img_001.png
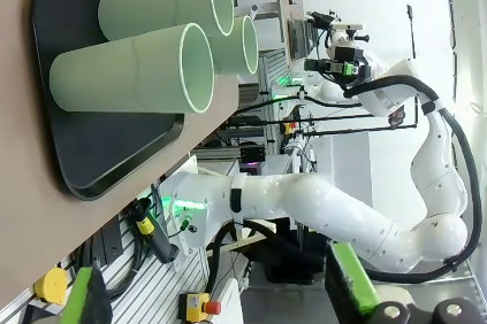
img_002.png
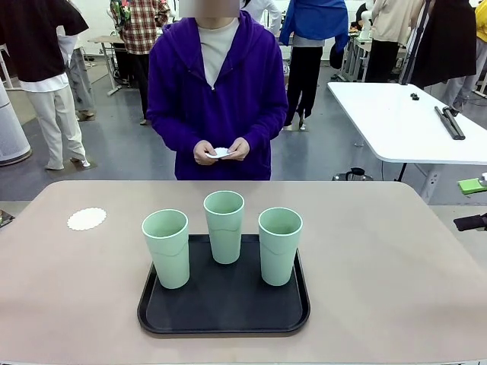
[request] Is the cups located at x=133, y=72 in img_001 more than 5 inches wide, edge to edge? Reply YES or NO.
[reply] NO.
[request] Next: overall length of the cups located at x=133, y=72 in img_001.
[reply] About 6.6 inches.
